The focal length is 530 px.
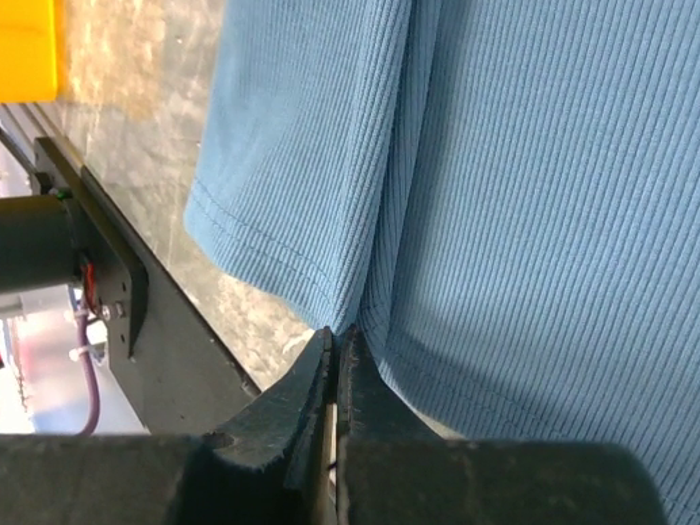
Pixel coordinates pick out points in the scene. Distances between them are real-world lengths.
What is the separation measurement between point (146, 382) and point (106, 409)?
0.124 m

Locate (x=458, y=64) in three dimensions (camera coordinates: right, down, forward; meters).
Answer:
(0.025, -0.046, 0.125)

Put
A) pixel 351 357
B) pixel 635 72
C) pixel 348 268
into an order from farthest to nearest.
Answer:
pixel 348 268
pixel 351 357
pixel 635 72

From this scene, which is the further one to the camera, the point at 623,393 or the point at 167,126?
the point at 167,126

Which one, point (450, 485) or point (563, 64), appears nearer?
point (450, 485)

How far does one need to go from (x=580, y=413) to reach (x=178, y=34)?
214mm

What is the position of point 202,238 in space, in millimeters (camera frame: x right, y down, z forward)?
(-54, -9, 197)

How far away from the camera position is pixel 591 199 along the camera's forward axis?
10.7 centimetres

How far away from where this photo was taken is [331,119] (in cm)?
15.5

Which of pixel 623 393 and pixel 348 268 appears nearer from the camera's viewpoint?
pixel 623 393

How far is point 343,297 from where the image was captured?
144 millimetres

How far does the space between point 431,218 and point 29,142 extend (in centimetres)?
45.9

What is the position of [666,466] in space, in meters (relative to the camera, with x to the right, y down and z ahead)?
(0.062, 0.040, 0.101)

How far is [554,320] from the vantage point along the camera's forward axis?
0.115 m

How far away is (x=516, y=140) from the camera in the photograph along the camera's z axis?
11.7cm

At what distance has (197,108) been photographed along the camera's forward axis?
0.229 meters

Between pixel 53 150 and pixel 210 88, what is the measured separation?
0.860 feet

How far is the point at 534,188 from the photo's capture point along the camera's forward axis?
11.6 cm

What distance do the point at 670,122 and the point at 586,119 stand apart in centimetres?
1.5

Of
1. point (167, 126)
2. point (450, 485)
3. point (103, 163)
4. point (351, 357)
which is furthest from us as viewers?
point (103, 163)

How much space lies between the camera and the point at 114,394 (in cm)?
40.4

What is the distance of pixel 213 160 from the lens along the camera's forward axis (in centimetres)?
19.9

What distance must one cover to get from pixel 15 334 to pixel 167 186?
0.662 meters
